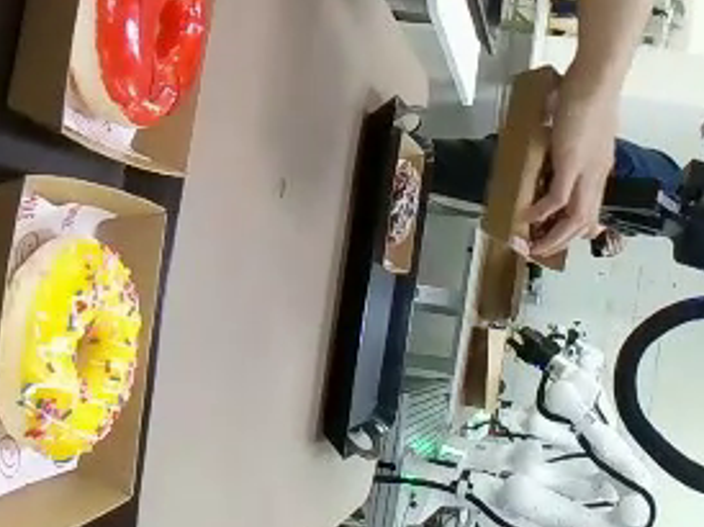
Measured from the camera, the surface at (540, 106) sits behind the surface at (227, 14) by 0.111 metres.
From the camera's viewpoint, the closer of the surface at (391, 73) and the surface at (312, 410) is the surface at (312, 410).
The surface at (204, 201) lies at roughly 0.602 metres from the camera.
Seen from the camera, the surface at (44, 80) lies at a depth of 0.339 metres.
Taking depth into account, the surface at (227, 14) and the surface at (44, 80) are 0.281 metres apart.
